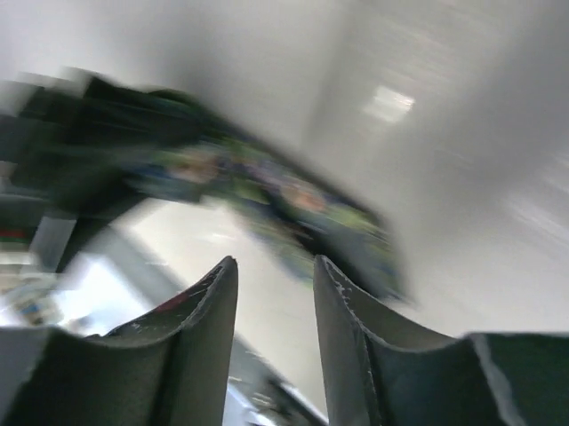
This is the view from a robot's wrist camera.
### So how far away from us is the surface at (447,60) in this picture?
0.140 metres

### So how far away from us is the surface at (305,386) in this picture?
0.348 metres

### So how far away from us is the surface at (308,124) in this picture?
0.196 metres

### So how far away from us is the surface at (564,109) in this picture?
0.126 metres

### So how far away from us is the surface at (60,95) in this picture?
0.177 metres

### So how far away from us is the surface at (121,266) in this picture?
0.517 metres

